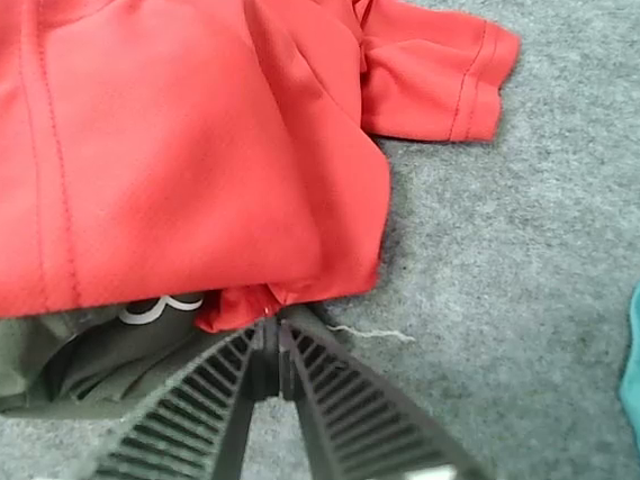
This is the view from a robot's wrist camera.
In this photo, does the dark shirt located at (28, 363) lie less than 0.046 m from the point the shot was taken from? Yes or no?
No
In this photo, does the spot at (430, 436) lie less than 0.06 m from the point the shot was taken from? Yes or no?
No
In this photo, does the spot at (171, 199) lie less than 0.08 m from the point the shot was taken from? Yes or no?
No
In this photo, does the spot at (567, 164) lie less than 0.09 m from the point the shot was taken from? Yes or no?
No
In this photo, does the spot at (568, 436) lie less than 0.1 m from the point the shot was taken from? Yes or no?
No
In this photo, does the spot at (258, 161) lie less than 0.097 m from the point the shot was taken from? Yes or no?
No
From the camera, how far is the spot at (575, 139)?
0.229 m
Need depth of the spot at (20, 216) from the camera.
0.109 m
